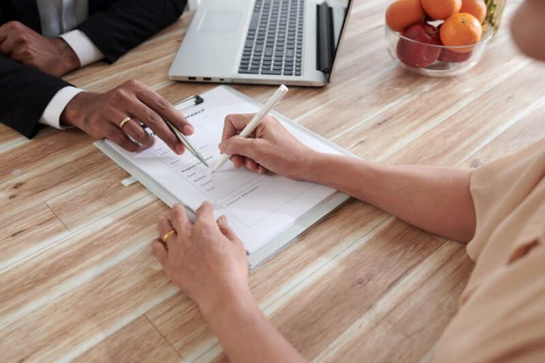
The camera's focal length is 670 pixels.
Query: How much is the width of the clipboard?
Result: Looks like 20.3 centimeters.
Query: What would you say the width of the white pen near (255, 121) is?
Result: Somewhere near 1.1 centimeters.
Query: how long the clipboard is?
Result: Somewhere around 30.8 centimeters.
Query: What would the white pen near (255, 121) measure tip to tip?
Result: Approximately 14.5 centimeters.
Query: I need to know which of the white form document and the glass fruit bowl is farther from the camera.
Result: That's the glass fruit bowl.
